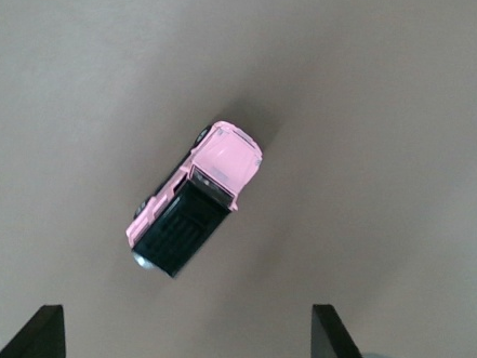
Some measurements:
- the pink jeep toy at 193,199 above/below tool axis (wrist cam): 1.6cm up
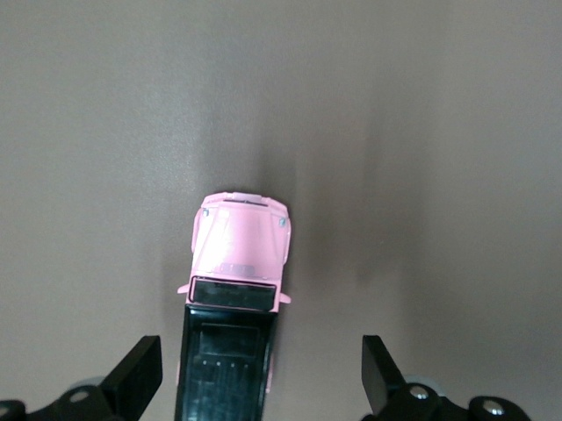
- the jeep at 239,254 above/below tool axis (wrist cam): 4.0cm up
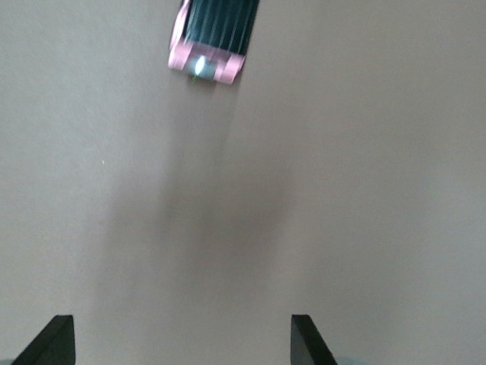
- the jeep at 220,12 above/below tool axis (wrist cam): 17.5cm up
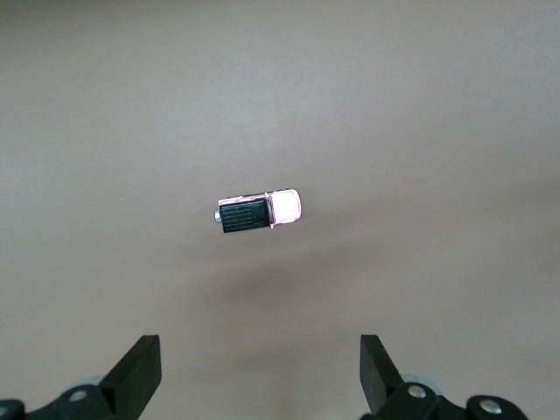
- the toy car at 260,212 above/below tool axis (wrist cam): 3.5cm up
